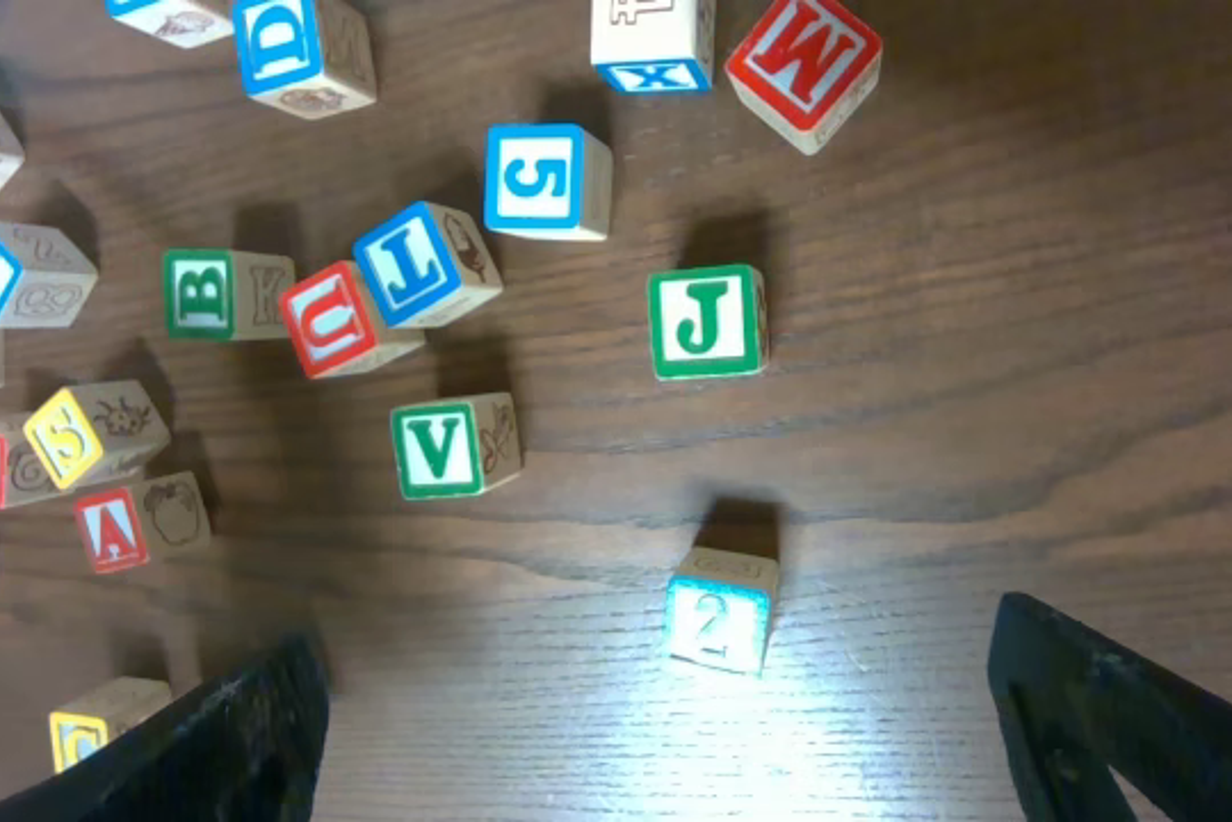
**Question:** Could you tell me the width of the green-lettered block at pixel (706,300)?
**Answer:** Approx. 0.032 m

**Question:** Could you estimate how far the yellow block at pixel (62,437) is from the camera?
**Answer:** Approx. 0.275 m

**Question:** How far does the camera sit from the green-lettered block at pixel (706,300)?
**Answer:** Approx. 0.205 m

